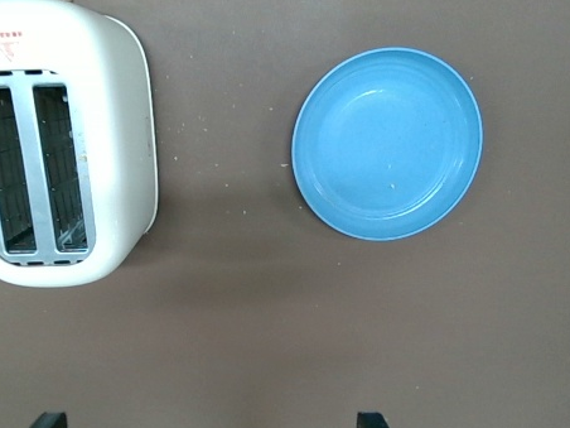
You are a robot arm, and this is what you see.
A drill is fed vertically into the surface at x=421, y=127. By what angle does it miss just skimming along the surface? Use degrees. 88°
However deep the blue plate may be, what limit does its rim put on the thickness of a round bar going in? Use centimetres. 18.9 cm
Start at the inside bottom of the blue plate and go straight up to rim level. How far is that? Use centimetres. 1.8 cm
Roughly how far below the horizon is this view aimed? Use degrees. 74°
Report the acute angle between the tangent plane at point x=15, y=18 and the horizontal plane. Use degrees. 14°
